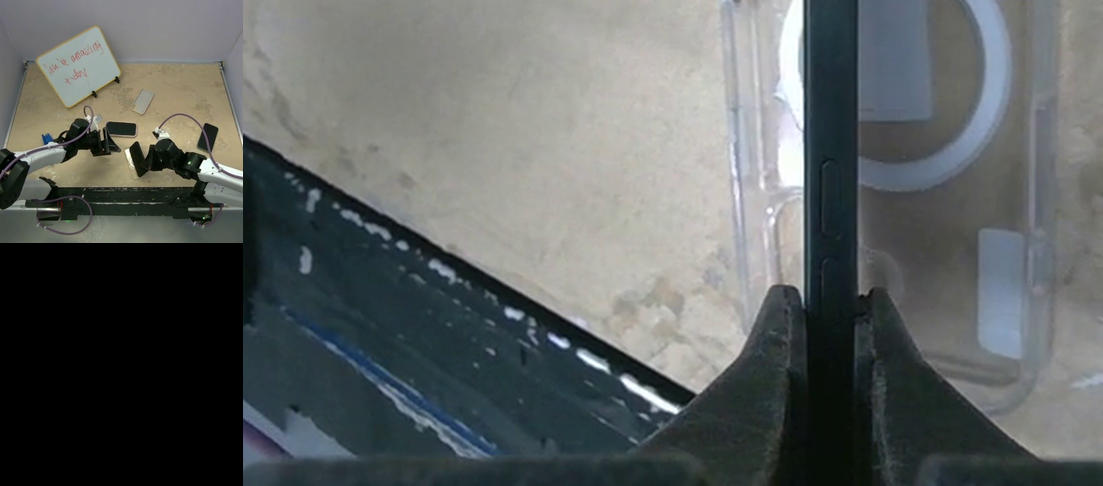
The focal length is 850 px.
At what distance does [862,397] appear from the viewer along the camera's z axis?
0.305 ft

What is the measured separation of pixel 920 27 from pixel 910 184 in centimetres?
3.5

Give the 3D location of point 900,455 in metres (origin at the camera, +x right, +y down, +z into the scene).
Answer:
(0.021, 0.019, 0.075)

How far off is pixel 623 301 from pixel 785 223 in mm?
68

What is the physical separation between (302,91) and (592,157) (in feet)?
0.479

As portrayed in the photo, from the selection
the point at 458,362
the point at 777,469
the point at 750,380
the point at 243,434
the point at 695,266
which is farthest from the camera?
the point at 243,434

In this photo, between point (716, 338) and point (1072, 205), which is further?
point (716, 338)

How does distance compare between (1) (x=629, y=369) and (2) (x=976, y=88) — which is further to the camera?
(1) (x=629, y=369)

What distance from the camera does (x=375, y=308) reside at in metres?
0.347

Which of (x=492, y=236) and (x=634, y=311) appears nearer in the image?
(x=634, y=311)

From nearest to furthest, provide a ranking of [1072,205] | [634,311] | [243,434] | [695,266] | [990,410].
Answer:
1. [1072,205]
2. [990,410]
3. [695,266]
4. [634,311]
5. [243,434]

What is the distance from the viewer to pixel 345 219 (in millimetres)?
341

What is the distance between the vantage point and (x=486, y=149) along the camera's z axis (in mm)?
281

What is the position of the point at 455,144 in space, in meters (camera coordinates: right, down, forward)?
(-0.068, -0.032, 0.290)

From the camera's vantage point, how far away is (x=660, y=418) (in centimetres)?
26.1

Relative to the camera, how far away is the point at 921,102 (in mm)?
178

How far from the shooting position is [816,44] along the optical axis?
118 millimetres

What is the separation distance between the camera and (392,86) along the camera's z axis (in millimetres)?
303

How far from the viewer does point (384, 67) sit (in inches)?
11.91

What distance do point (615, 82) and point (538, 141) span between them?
0.127 feet

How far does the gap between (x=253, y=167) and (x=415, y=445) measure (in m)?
0.130

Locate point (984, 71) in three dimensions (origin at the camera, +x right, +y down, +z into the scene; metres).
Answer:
(0.064, -0.036, 0.167)

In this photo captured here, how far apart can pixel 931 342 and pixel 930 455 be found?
0.126 meters
